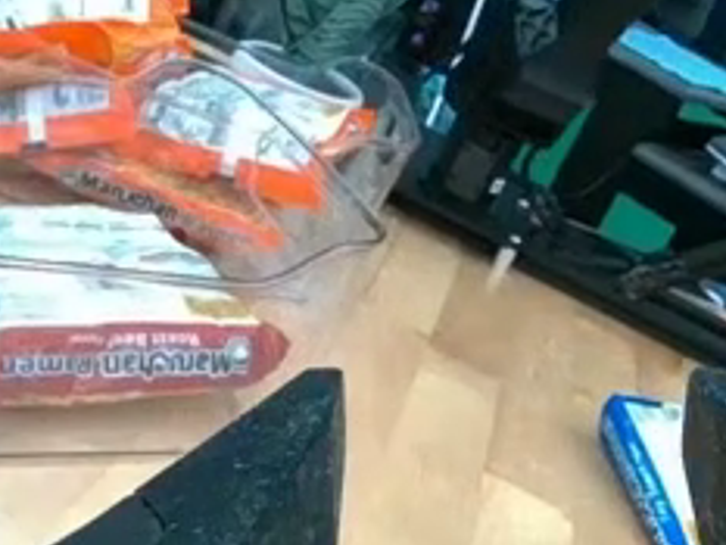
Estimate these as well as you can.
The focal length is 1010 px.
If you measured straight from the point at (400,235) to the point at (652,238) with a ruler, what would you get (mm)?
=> Just about 505 mm.
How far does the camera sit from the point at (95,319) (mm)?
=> It's roughly 347 mm from the lens.
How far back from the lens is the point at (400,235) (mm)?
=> It's 723 mm away.
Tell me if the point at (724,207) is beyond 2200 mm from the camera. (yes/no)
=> no
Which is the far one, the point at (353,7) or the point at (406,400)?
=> Farther: the point at (353,7)
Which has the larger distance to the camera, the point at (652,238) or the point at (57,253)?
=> The point at (652,238), I'd say.
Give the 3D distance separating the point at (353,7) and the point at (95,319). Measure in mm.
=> Roughly 373 mm in a straight line.
